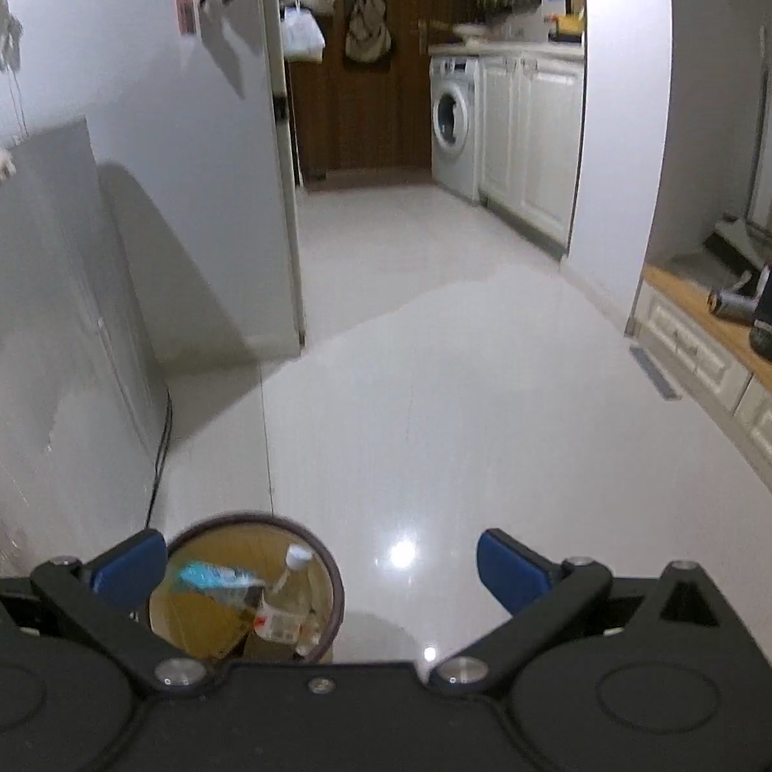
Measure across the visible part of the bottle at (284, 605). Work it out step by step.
Actual size ≈ 6.4 cm
Endpoints: (261, 598), (309, 614)
Apparent size = √((309 - 261)² + (614 - 598)²) = 51 px
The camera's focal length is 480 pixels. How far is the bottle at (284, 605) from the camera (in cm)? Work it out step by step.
Distance from the camera = focal length · actual size / apparent size = 480 · 6.4 / 51 = 60.2 cm
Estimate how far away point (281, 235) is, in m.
1.134
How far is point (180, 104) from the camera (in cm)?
87.6
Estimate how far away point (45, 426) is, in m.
0.571
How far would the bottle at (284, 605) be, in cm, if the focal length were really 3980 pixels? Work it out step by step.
Distance from the camera = focal length · actual size / apparent size = 3980 · 6.4 / 51 = 499.5 cm
